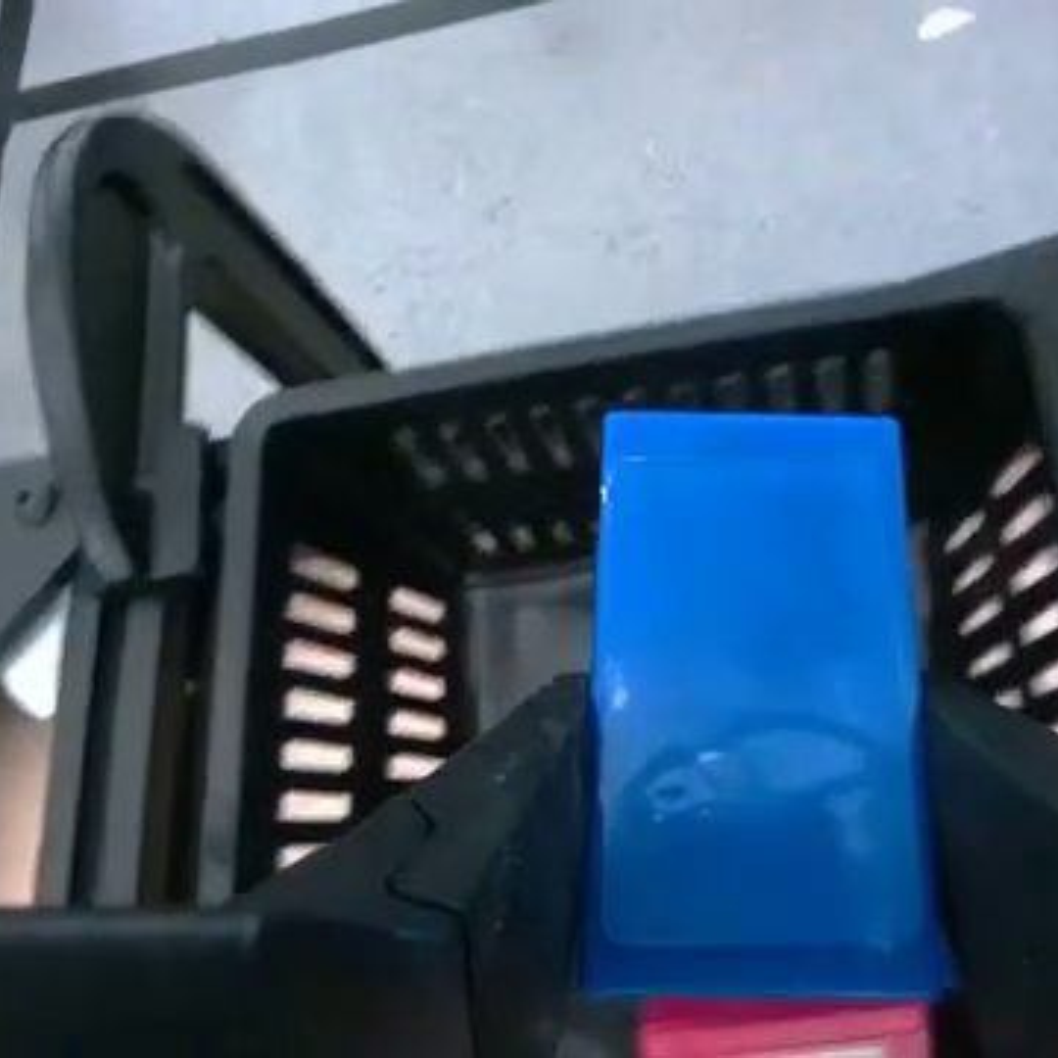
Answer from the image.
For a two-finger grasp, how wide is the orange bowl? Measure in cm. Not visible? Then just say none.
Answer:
none
Where in the image can you see a black basket? Not visible? Then just say none.
Answer:
(1000, 442)
